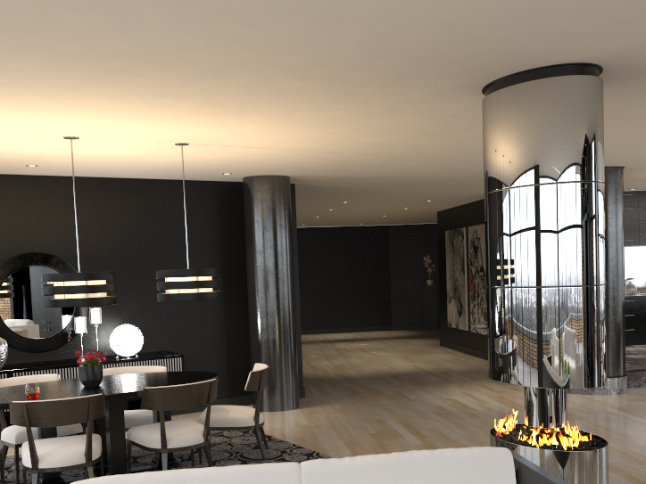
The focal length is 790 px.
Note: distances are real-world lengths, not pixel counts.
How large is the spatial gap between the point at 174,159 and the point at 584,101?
173 inches

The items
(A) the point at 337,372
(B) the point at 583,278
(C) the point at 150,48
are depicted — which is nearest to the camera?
(C) the point at 150,48

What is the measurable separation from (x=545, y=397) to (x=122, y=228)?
5.69 meters

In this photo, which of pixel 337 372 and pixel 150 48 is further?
pixel 337 372

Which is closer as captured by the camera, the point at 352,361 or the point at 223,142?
the point at 223,142

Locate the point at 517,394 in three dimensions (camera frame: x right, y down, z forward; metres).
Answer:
(2.41, 1.89, 9.56)

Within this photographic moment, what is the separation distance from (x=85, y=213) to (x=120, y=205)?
40 centimetres

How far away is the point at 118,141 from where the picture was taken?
6.63 meters

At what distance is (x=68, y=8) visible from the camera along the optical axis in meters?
3.40

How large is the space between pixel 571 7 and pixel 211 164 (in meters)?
5.14

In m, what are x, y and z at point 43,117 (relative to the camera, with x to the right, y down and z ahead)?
(-1.90, -0.84, 5.58)

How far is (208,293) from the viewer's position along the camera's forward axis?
6.59m

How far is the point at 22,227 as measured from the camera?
8453 millimetres

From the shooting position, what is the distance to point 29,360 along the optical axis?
8.39 m

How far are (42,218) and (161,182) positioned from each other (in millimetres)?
1377

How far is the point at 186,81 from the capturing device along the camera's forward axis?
184 inches

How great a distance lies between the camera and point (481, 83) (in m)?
4.91

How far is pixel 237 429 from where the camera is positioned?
21.7ft

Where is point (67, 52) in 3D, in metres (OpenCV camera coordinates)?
(-1.24, -0.92, 4.03)

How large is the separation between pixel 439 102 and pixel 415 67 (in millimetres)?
979

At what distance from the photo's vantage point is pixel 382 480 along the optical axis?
130 inches

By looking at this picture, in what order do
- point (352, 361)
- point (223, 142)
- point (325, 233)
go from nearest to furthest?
point (223, 142) < point (352, 361) < point (325, 233)

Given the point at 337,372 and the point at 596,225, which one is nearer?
the point at 596,225
